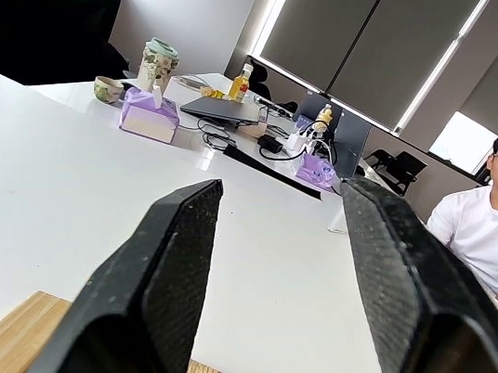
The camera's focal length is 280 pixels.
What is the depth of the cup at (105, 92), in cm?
61.8
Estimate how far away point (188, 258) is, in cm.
7.1
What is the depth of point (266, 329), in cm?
29.9
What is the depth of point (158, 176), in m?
0.46
